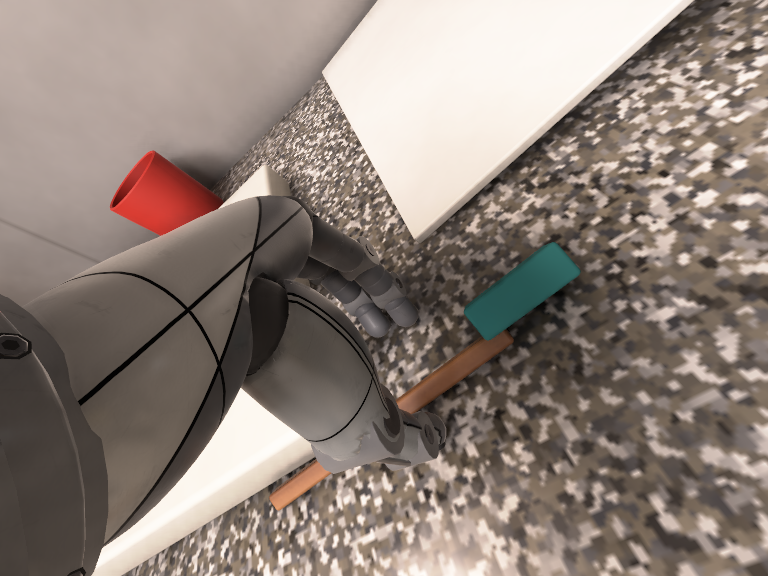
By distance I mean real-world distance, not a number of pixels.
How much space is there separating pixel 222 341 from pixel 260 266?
0.085 ft

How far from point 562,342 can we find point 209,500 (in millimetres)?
210

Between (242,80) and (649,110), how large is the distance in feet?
1.492

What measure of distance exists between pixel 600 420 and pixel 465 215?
13.4 cm

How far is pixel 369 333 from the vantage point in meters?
0.209

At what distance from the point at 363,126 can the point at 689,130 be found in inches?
9.65

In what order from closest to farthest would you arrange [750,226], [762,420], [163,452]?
[163,452] < [762,420] < [750,226]

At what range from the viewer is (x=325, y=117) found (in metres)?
0.418

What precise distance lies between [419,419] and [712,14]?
25.6 centimetres

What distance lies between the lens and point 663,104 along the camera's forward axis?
0.183 m

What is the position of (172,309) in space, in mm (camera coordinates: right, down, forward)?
(-37, 4, 63)

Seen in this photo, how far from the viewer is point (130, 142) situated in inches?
18.64

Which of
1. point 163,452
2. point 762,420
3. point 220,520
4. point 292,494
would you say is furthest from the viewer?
point 220,520

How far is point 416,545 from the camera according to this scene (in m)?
0.158

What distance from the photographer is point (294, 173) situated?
0.399 m

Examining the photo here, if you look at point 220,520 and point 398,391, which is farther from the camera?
point 220,520

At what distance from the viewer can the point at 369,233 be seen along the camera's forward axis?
0.901ft

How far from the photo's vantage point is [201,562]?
226 mm

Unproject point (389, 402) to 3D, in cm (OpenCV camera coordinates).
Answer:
(0.2, 3.6, 11.4)

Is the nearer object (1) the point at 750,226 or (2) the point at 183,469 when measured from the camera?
(2) the point at 183,469

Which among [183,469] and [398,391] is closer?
[183,469]

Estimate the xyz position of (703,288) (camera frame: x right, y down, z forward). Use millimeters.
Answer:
(124, 0, 139)

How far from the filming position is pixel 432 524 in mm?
158
